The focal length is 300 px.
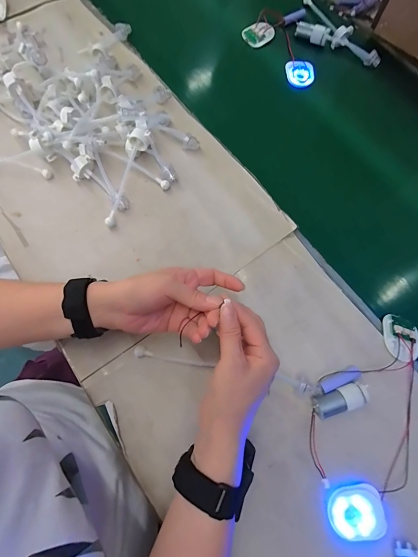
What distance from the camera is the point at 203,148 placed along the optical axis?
18.41 inches

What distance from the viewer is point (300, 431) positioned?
1.125 ft

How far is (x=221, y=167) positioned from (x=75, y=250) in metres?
0.248

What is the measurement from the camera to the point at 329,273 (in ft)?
1.363

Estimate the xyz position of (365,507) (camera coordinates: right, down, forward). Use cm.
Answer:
(16.4, 24.0, 31.6)

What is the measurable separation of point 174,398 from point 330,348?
20.0cm

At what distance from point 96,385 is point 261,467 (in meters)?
0.209

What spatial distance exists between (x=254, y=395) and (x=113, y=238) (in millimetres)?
288

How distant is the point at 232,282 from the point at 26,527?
0.825 feet

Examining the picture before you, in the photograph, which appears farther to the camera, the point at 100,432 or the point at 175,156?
the point at 175,156

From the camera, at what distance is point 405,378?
35.6cm

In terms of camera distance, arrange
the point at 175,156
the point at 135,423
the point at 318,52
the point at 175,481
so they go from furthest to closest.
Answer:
the point at 318,52 → the point at 175,156 → the point at 135,423 → the point at 175,481

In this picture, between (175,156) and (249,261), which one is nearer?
(249,261)

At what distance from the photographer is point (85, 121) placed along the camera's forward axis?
43.1cm

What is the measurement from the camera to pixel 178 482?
0.878ft

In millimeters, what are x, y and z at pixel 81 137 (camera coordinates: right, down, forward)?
(-178, -197, 421)

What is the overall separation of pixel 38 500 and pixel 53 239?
32.1 cm

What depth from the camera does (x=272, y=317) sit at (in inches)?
15.27

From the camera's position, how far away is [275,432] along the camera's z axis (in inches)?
13.59

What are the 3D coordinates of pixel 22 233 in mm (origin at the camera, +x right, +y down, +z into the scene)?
(-258, -62, 417)

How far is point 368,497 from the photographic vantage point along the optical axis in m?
0.319

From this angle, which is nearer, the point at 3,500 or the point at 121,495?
the point at 3,500

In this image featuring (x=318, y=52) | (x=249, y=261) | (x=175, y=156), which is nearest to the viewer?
(x=249, y=261)
